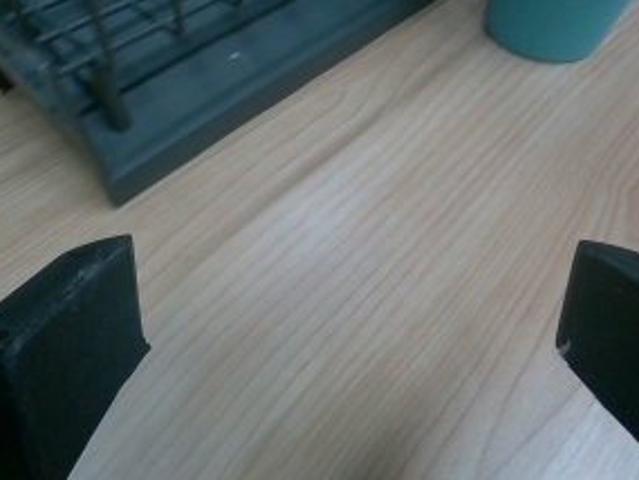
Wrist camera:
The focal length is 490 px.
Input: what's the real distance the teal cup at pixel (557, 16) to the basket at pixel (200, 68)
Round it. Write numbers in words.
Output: sixteen centimetres
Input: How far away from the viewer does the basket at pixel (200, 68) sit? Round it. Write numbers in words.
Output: twenty centimetres
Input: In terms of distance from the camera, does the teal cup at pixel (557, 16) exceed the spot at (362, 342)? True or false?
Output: true
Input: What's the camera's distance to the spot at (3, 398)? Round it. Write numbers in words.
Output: six centimetres
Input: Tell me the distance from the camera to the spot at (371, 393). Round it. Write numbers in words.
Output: fourteen centimetres
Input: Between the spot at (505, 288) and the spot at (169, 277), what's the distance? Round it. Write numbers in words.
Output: eleven centimetres
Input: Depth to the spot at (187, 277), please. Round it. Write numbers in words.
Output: sixteen centimetres
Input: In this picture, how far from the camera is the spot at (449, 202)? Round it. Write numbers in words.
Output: nineteen centimetres
